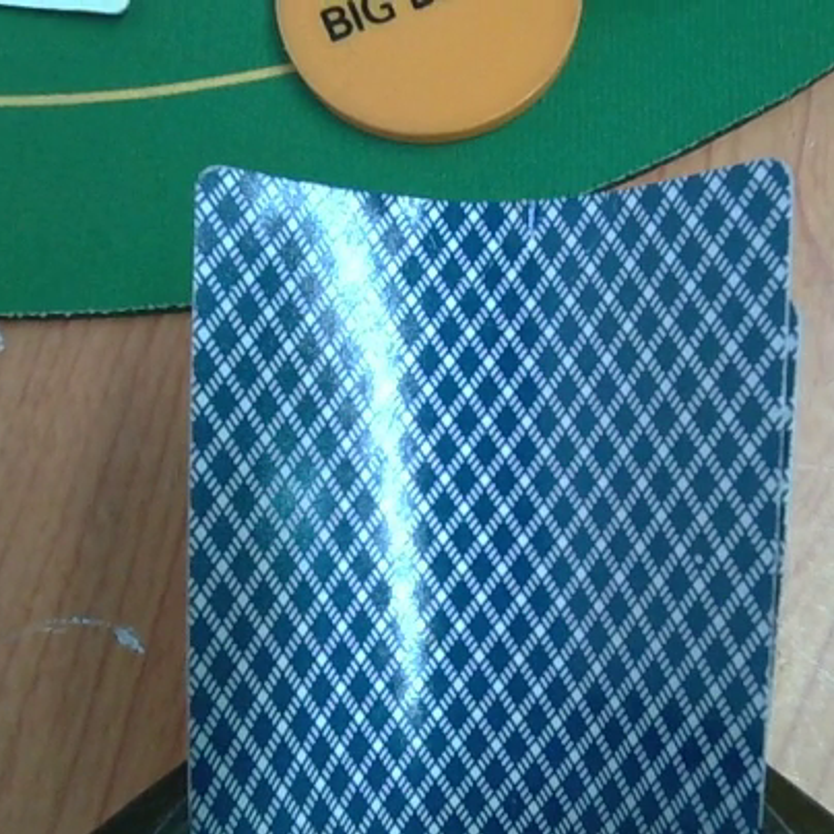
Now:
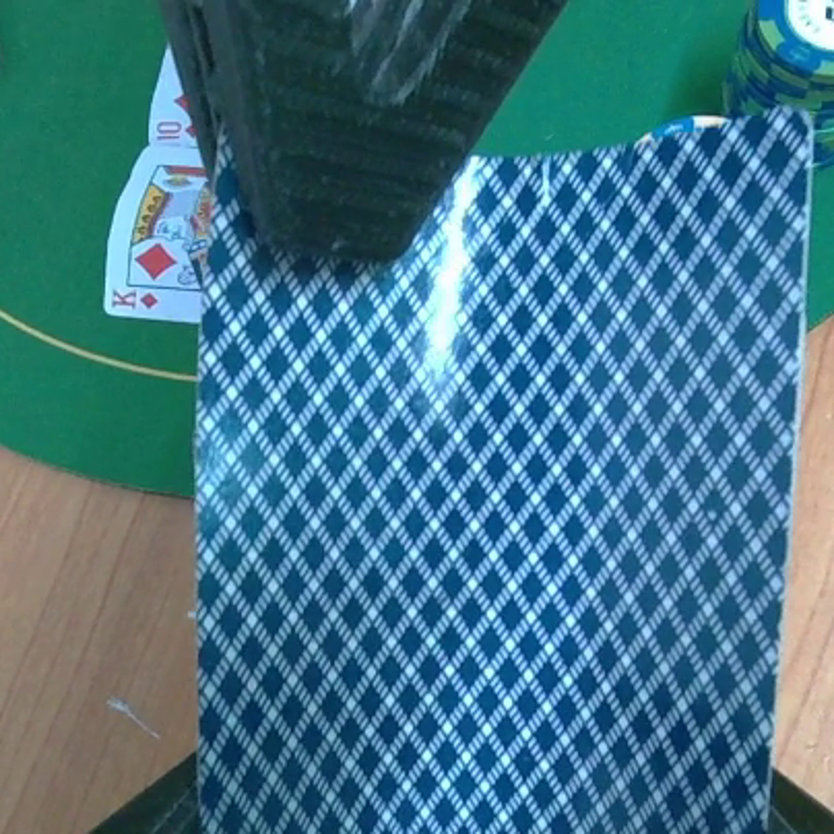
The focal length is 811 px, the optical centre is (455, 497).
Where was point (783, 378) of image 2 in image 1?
moved
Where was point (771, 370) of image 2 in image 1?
moved
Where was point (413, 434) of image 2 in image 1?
moved
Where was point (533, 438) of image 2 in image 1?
moved
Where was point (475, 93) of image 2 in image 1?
moved
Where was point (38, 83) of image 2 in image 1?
out of view
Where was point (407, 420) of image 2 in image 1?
moved
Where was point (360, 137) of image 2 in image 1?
moved
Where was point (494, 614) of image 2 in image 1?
moved
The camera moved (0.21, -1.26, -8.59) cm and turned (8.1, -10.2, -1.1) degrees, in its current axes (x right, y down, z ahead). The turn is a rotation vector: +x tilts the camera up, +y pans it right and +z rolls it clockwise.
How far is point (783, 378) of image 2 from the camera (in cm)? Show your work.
In image 1: it moved, so can't triangulate
Depth: about 7.2 cm
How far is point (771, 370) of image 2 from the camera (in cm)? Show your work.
In image 1: it moved, so can't triangulate
Depth: about 7.2 cm
